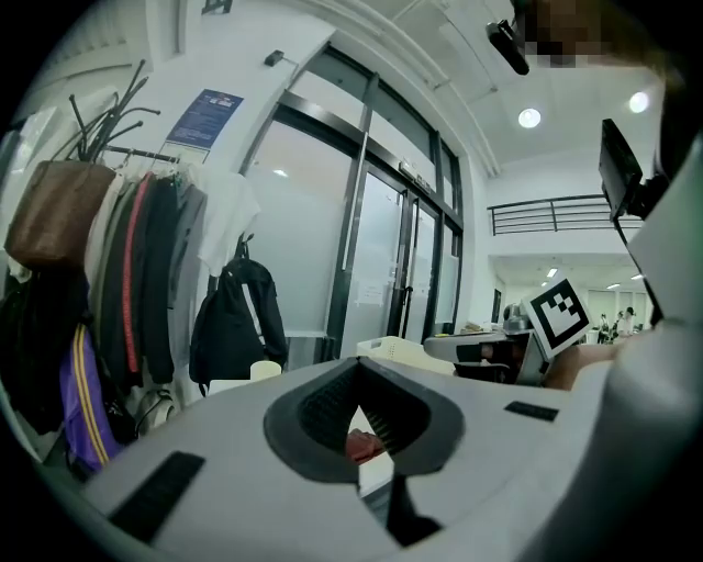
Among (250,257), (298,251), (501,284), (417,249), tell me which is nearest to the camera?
(250,257)

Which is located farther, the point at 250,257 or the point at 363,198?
the point at 363,198

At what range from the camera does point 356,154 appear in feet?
4.822

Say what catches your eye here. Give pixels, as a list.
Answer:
- red towel (363, 445)

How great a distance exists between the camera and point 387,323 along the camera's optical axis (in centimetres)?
179.8

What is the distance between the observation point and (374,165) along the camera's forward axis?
63.30 inches

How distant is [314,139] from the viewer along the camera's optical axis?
4.106 feet

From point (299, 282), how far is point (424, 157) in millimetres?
2790

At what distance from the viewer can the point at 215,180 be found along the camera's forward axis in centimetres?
52.5

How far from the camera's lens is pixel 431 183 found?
2.346m

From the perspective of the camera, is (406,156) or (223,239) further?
(406,156)

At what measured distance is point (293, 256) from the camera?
4.015 feet

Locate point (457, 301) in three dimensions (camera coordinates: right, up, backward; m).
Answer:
(1.965, -0.485, -2.842)

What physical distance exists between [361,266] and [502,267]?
434.7cm

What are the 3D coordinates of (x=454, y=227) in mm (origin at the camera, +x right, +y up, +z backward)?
(1890, 919, -2797)

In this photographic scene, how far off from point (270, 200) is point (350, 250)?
764 mm

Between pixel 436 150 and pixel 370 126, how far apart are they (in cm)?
175.1

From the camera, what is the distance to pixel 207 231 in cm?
50.2
